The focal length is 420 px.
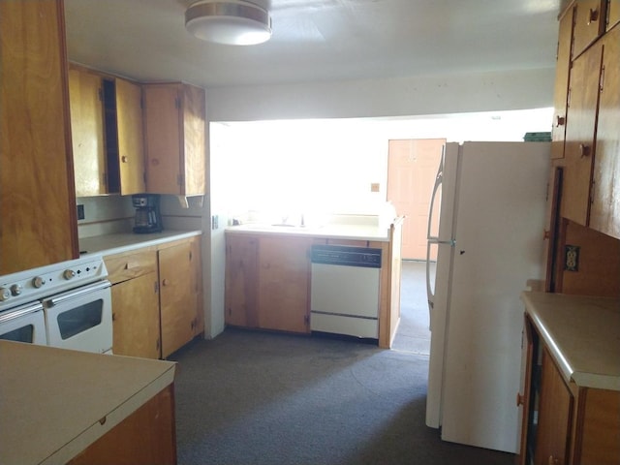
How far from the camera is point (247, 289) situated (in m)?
3.84

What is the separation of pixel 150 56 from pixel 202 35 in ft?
2.76

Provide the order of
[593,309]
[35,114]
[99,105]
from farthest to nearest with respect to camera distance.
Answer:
[99,105] → [593,309] → [35,114]

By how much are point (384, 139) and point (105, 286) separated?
5.06 meters

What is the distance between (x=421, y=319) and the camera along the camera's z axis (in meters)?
4.25

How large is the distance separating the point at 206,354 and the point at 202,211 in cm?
121

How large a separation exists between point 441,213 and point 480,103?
1.14m

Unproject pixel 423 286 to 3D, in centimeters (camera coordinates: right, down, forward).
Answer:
(149, 70, 545)

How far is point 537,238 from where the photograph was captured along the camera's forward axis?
6.86ft

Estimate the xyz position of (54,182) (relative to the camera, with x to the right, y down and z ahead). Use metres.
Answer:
(-0.66, -0.13, 1.08)

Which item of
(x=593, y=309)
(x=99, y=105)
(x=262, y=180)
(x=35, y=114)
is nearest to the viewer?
(x=35, y=114)

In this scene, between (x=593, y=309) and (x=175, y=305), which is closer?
(x=593, y=309)

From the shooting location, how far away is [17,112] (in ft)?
3.18

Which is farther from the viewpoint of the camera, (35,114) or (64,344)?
(64,344)

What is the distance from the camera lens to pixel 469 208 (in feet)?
7.09

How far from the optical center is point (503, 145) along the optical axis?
209 centimetres

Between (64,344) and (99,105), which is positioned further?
(99,105)

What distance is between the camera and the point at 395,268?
3.65m

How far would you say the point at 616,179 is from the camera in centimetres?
121

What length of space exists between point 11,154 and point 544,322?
5.75 ft

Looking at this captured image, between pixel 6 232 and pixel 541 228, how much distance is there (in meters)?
2.16

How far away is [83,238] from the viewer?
3129 millimetres

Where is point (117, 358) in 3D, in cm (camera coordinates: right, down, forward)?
(-54, 36, 118)
